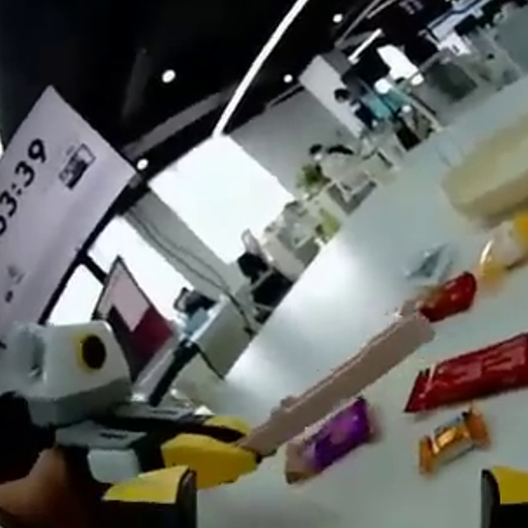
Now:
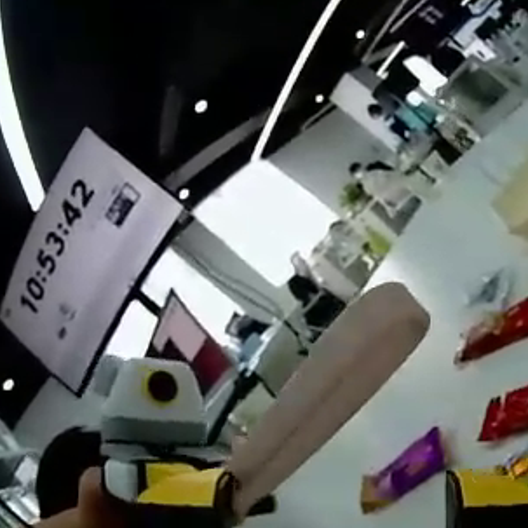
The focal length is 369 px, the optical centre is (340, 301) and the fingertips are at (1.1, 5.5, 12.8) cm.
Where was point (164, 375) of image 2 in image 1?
[95, 340]
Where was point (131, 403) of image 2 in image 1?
[66, 370]
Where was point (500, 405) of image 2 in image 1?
[429, 376]
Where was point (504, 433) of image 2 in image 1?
[431, 404]
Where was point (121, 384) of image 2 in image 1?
[56, 349]
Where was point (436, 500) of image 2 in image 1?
[363, 473]
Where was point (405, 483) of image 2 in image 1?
[329, 453]
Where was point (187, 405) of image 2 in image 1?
[114, 370]
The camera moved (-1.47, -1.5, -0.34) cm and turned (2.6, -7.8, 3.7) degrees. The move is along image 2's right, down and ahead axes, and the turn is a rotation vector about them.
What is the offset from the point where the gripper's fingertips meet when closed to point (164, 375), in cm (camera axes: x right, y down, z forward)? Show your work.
Same point in image 1: (95, 340)
Lens distortion: too large to triangulate
Depth by eye ≈ 23.8 cm
Right of the camera ≈ -12.5 cm
Down from the camera ≈ 5.2 cm
From the fingertips = (right, down, depth) - fingertips = (-12.5, 5.2, 23.8) - (1.1, 5.5, 12.8) = (-13.6, -0.3, 11.0) cm
Is that point where the fingertips would close? no
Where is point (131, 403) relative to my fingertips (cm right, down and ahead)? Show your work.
Same point in image 1: (66, 370)
Lens distortion: too large to triangulate
Depth by eye ≈ 21.7 cm
Right of the camera ≈ -14.3 cm
Down from the camera ≈ 7.0 cm
From the fingertips = (right, down, depth) - fingertips = (-14.3, 7.0, 21.7) - (1.1, 5.5, 12.8) = (-15.4, 1.5, 8.9) cm
Is that point where the fingertips would close? no
